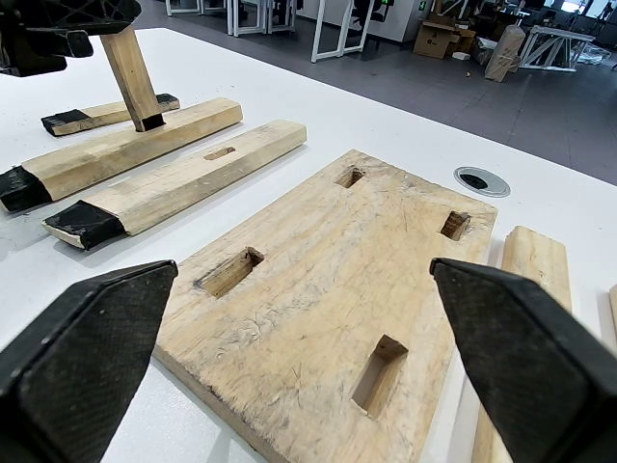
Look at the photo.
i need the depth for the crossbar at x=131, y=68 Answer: 22.9cm
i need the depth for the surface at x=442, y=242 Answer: 19.7cm
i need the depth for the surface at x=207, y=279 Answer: 15.2cm
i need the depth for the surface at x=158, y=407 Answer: 12.9cm
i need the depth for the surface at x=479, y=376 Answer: 7.2cm
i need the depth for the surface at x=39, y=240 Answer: 18.5cm
